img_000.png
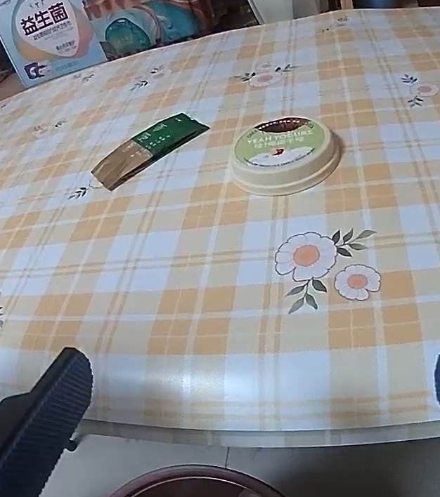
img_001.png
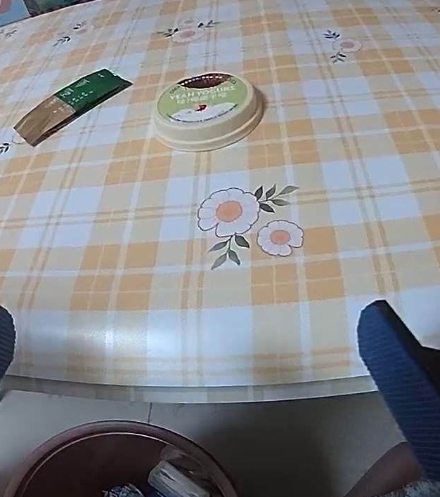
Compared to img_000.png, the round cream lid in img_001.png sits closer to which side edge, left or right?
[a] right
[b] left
b
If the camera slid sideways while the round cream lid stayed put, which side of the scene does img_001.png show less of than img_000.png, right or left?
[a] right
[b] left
b
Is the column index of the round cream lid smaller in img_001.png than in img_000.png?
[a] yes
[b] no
a
